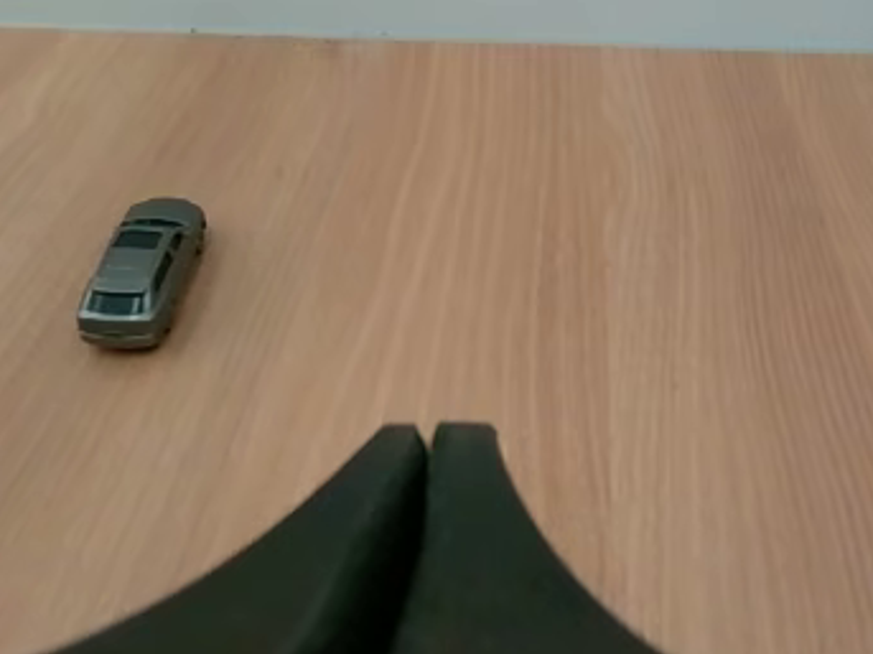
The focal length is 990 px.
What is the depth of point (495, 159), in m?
0.403
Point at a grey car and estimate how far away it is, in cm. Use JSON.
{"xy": [148, 260], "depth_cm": 31.2}
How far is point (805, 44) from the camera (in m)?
0.486
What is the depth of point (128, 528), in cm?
25.6
